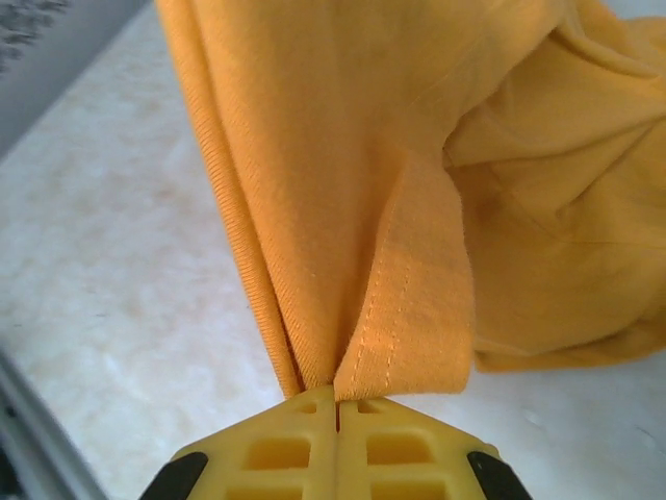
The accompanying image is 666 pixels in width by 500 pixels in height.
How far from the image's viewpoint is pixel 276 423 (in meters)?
0.073

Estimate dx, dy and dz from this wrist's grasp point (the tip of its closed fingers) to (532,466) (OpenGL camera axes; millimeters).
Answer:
(102, -73, -115)

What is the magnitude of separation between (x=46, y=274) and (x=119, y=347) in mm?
132

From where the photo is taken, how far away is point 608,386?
212 millimetres

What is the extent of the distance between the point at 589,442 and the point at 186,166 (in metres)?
0.369

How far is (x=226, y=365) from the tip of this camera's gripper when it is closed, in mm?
210

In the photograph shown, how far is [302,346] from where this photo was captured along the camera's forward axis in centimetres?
9.1

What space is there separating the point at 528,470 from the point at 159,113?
0.449 meters

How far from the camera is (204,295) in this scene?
31.6 centimetres

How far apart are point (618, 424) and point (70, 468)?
0.348 metres

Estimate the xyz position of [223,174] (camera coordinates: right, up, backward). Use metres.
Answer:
(-0.022, 0.016, -0.083)

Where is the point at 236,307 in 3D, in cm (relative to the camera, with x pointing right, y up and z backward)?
(-7.1, -3.9, -30.2)

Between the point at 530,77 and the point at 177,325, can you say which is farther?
the point at 177,325

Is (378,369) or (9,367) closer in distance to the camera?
(378,369)

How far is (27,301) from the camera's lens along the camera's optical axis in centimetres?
37.5

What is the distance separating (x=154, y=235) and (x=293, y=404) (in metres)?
0.320

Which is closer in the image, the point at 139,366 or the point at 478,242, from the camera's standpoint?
the point at 478,242

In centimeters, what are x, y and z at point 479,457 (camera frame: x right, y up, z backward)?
(2.2, -3.1, -6.2)

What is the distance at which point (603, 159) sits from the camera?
0.773ft

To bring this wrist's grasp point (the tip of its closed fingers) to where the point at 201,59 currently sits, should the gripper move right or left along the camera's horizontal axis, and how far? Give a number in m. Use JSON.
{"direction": "left", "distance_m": 0.026}

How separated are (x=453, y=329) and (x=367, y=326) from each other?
20 mm

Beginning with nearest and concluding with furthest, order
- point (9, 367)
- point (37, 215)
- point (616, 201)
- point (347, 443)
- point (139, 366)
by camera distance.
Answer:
1. point (347, 443)
2. point (616, 201)
3. point (139, 366)
4. point (9, 367)
5. point (37, 215)

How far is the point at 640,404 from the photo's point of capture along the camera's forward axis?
0.673ft

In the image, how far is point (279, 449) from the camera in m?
0.071

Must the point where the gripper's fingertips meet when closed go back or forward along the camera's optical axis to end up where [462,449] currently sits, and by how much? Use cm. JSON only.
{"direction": "back", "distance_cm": 2.9}

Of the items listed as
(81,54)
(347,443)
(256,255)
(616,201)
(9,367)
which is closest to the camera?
(347,443)

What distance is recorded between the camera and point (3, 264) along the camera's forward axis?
0.409 m
